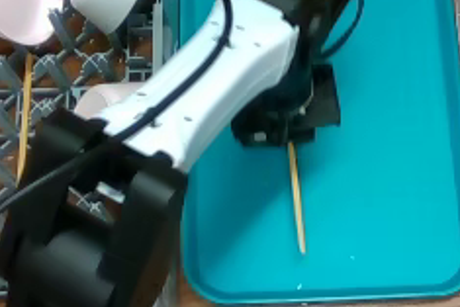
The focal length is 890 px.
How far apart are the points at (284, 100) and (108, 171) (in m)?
0.266
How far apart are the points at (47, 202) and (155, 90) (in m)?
0.096
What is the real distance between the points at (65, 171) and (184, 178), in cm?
6.9
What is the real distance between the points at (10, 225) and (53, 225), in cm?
2.9
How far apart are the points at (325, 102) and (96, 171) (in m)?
0.323
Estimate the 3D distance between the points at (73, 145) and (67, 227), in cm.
5.9
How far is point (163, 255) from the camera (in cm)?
53.3
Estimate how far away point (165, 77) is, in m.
0.568
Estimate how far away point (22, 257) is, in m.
0.533
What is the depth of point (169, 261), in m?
0.554
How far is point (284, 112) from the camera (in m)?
0.788
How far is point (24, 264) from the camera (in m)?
0.533
